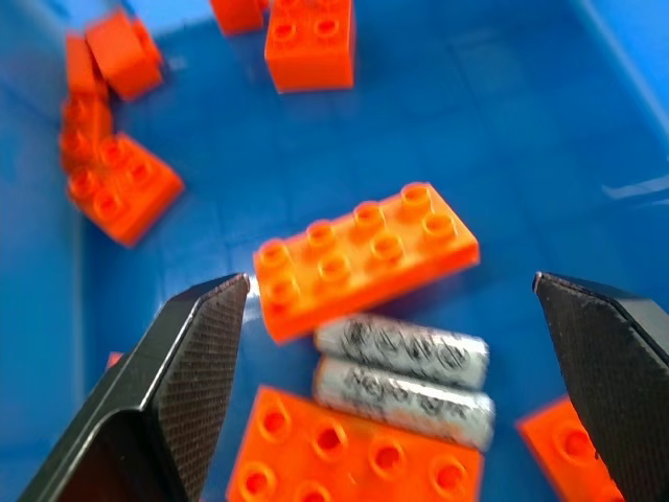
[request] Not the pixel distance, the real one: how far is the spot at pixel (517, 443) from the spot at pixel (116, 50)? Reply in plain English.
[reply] I get 20.6 centimetres.
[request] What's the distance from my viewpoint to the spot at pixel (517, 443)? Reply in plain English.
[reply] It's 11.3 centimetres away.
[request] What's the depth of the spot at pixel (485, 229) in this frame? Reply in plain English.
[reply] I'd say 13.9 centimetres.
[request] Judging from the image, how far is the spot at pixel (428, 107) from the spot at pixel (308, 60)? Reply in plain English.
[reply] It comes to 5.0 centimetres.
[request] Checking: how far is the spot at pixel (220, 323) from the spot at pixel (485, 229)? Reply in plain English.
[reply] Estimated: 9.6 centimetres.
